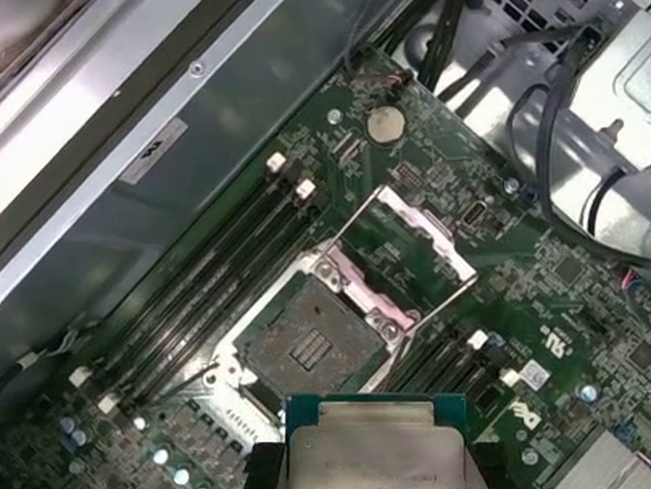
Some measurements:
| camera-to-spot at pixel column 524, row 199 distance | 331 millimeters. |
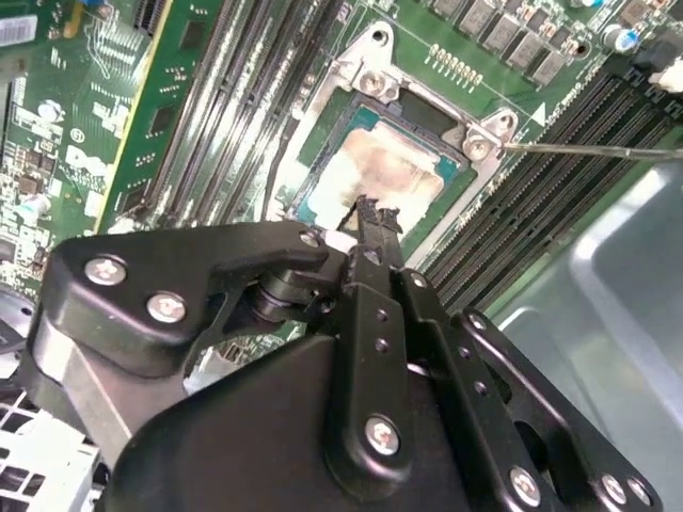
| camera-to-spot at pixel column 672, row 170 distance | 162 millimeters. |
